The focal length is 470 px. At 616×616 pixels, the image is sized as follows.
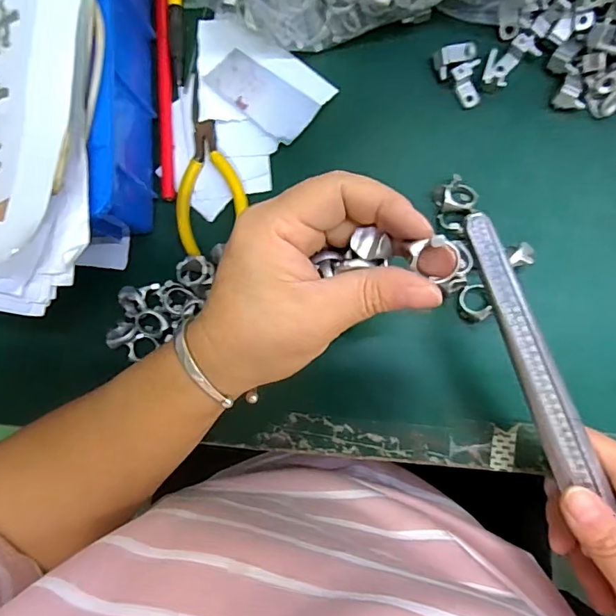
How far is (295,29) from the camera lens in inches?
12.14

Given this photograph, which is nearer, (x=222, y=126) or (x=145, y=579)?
(x=145, y=579)

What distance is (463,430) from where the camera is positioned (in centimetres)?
30.1

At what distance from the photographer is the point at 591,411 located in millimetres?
297

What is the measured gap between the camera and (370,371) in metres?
0.31

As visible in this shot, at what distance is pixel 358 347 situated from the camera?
31.0 cm

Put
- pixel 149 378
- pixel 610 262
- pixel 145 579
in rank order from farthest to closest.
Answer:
1. pixel 610 262
2. pixel 149 378
3. pixel 145 579

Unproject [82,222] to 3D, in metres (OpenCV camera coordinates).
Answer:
(-0.115, -0.043, 0.231)

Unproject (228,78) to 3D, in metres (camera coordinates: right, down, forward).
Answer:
(-0.055, -0.151, 0.321)

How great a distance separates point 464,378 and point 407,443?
0.05 metres

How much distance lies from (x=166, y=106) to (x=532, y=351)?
27.1 cm

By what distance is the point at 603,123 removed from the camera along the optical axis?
309mm

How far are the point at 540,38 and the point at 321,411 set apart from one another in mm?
257

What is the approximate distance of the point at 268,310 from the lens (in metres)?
0.20

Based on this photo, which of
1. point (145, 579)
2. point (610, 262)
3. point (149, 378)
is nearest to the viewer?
point (145, 579)

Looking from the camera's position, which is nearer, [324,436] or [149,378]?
[149,378]

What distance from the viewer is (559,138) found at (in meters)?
0.31

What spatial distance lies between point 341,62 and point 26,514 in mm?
328

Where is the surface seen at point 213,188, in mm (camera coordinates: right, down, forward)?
(-67, -81, 326)

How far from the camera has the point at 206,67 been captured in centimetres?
32.1

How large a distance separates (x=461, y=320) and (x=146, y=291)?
0.669ft

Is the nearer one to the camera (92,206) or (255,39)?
(92,206)

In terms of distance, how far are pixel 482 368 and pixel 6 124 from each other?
29.5 cm
